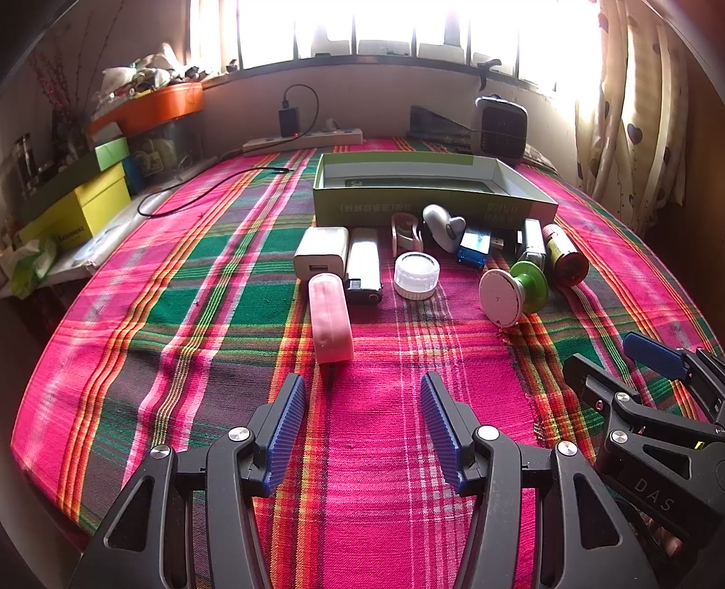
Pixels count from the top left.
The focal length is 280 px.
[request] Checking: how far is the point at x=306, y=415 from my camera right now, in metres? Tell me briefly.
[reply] 0.116 meters, roughly.
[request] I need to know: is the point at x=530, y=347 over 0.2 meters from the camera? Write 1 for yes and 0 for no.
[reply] 0
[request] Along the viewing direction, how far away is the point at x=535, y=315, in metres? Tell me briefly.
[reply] Roughly 0.158 meters.
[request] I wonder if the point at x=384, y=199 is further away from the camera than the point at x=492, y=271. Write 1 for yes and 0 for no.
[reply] 1
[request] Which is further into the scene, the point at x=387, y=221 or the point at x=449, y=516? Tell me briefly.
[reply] The point at x=387, y=221 lies farther out.
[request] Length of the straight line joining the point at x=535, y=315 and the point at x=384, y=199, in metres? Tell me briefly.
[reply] Roughly 0.144 meters in a straight line.
